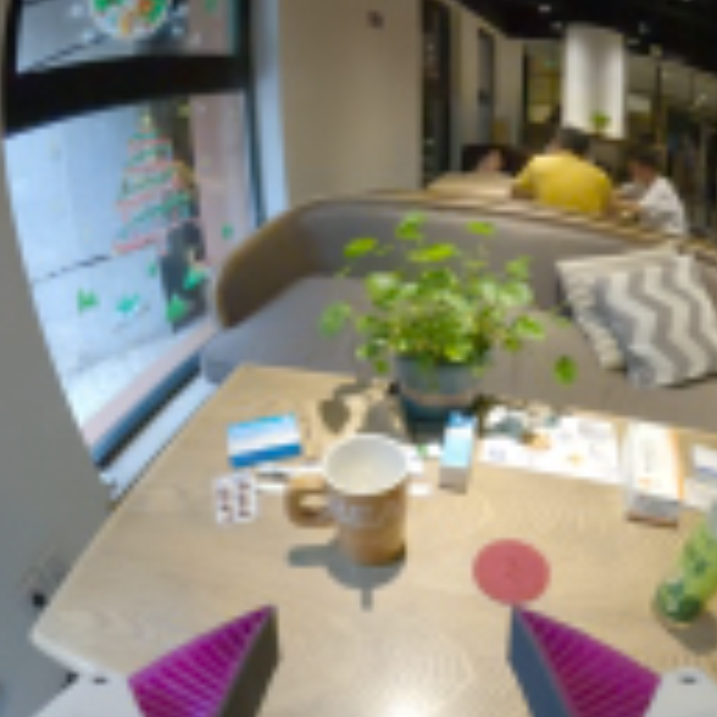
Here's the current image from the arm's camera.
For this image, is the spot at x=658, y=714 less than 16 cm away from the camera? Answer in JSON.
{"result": true}
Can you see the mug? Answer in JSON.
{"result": true}
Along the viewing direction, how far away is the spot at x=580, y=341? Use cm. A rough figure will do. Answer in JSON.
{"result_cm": 139}
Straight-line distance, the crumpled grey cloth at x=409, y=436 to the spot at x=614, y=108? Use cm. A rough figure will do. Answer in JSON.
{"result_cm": null}
